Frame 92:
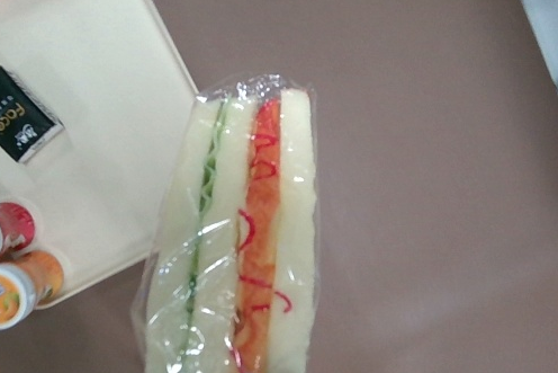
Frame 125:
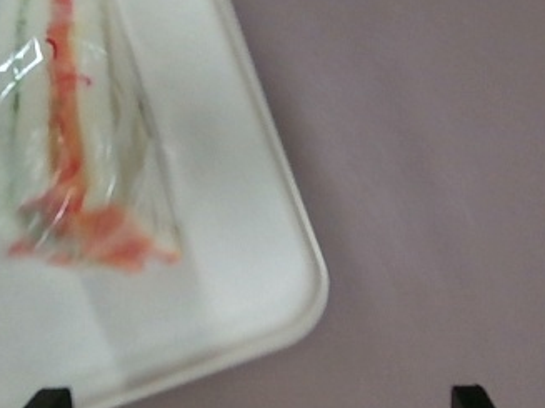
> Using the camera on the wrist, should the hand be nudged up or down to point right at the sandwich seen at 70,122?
up
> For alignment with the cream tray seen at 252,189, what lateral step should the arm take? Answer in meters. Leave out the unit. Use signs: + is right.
-0.020
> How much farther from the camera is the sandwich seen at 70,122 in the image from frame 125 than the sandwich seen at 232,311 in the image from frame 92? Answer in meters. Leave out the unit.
0.116
